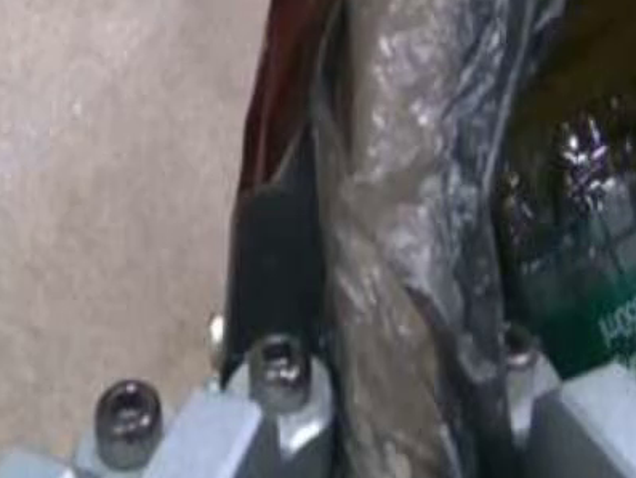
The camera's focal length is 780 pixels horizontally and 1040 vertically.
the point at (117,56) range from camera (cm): 62.2
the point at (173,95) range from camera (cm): 60.6
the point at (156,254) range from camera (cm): 54.7
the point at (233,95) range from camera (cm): 60.8
